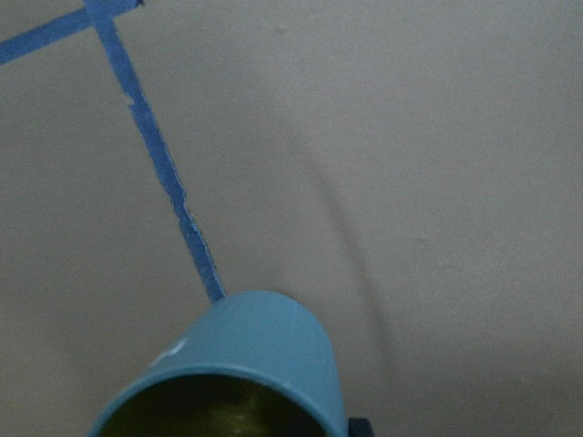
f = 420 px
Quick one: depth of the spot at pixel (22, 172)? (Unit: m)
That's 0.209 meters.
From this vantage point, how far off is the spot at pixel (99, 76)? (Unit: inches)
8.1 inches from the camera.
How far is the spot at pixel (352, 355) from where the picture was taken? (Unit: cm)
21.8 centimeters from the camera.
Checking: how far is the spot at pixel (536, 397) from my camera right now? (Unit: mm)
Roughly 221 millimeters from the viewpoint.
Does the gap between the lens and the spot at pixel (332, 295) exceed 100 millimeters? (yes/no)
Yes.
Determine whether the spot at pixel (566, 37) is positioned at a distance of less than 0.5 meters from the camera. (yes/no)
Yes.
